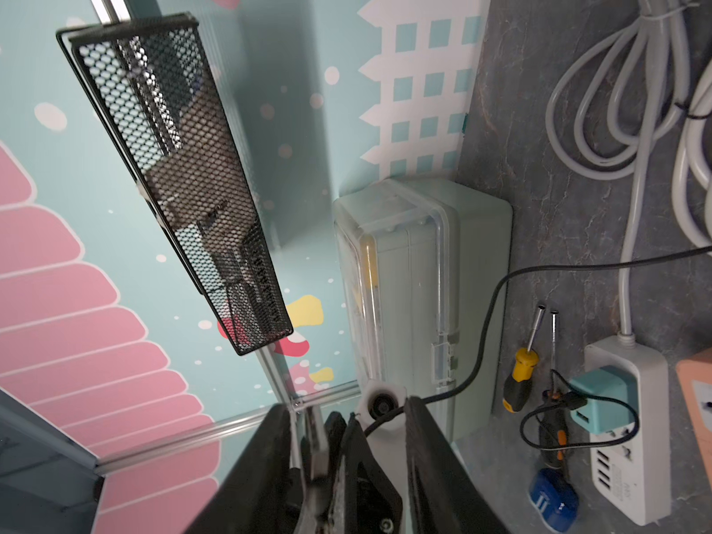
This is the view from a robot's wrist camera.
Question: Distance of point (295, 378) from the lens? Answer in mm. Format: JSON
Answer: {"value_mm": 857}

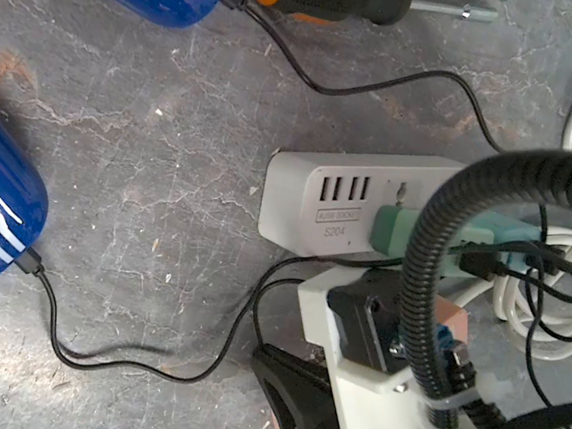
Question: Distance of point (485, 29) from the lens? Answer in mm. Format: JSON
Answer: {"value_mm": 392}

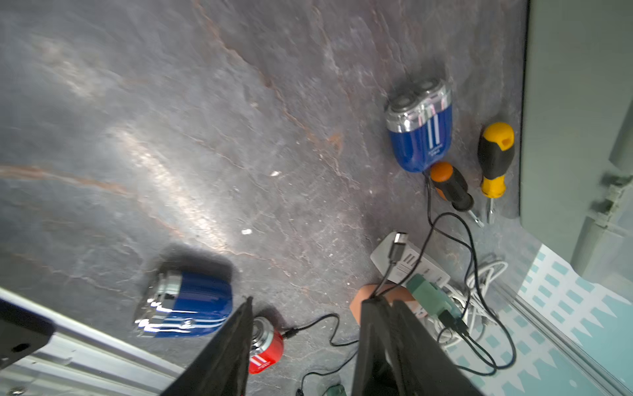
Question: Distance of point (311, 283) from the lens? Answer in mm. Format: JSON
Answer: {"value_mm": 275}

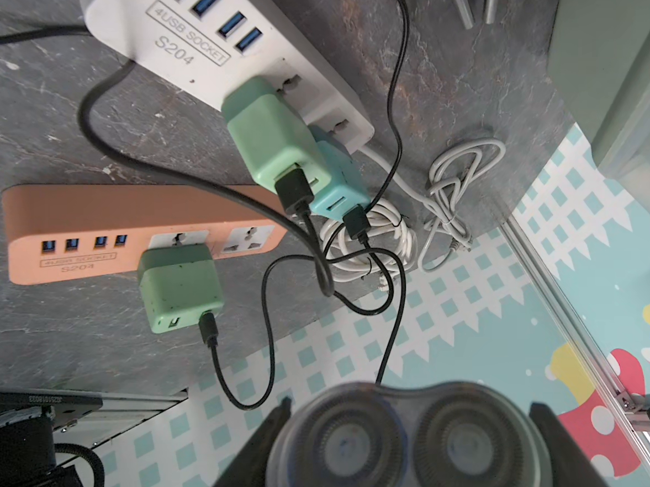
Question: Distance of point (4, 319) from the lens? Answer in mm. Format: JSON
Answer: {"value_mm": 332}

